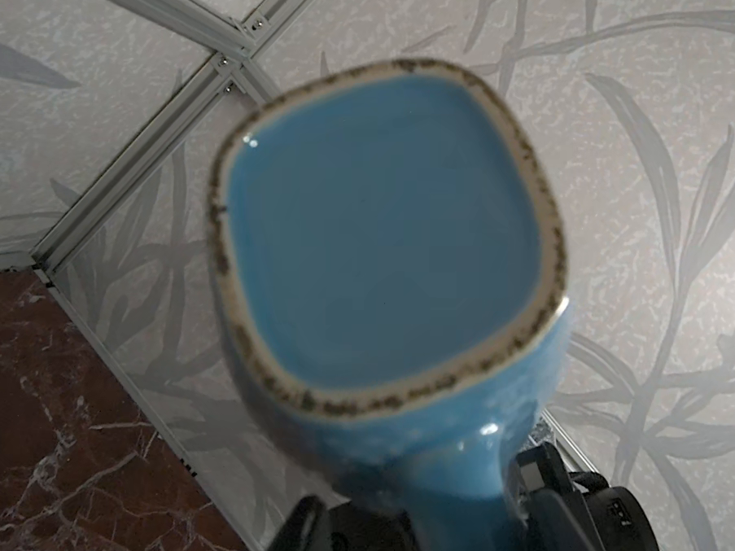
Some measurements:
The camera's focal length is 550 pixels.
depth from camera for the handle at (481, 537)
Answer: Around 0.085 metres
How much distance separates the camera from pixel (14, 396)?
Answer: Around 0.630 metres
What is the depth value of pixel (78, 69)?
Answer: Around 0.586 metres
Checking: how far is pixel (599, 98) from my camera right now?
Answer: Around 0.637 metres
Give me the range from the camera to pixel (36, 448).
Answer: Around 0.614 metres
What's the depth to pixel (719, 238)?
Answer: Around 0.627 metres
